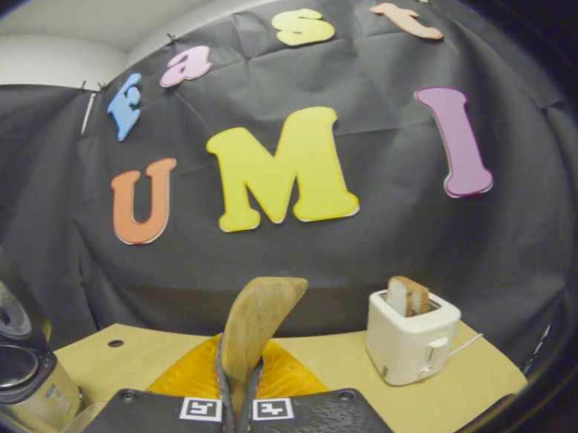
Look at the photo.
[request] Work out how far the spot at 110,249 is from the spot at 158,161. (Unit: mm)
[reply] 439
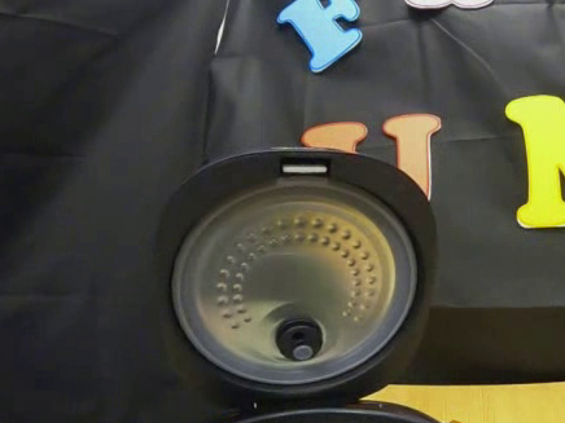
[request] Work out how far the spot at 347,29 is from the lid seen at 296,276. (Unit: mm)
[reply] 856
